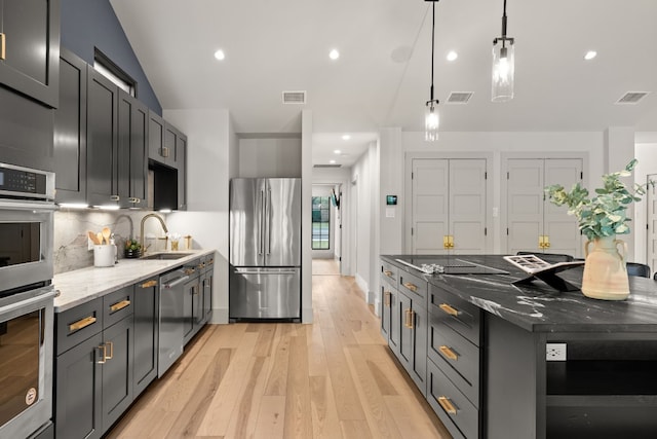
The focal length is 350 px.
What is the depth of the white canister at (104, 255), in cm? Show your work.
Edge pixels: (93, 255), (116, 255)
Real span ~ 19.2 cm
Span in pixels = 116 - 93 = 23 px
Distance from the camera = focal length * real span / span in pixels = 350 * 19.2 / 23 = 292.2 cm
